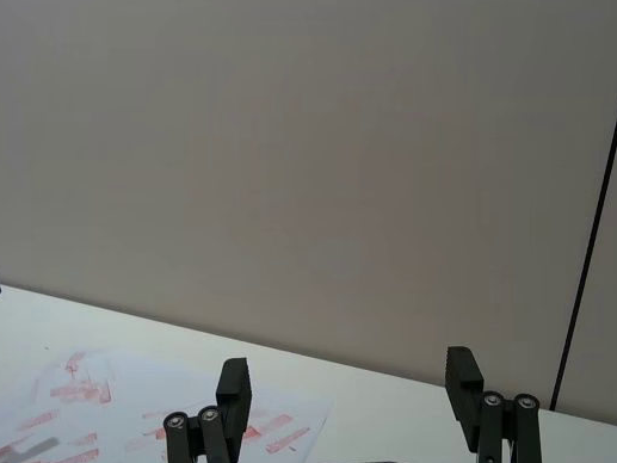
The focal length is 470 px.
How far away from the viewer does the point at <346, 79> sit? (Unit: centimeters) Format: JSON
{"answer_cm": 38.0}
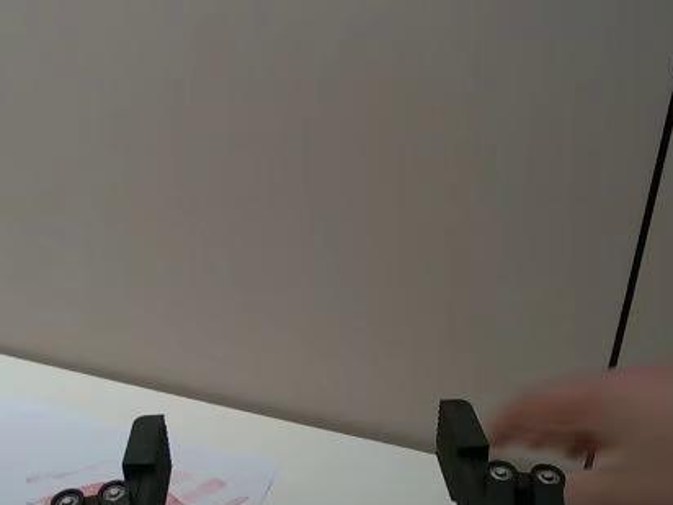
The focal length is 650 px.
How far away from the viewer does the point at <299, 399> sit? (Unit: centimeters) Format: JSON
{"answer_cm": 47.9}
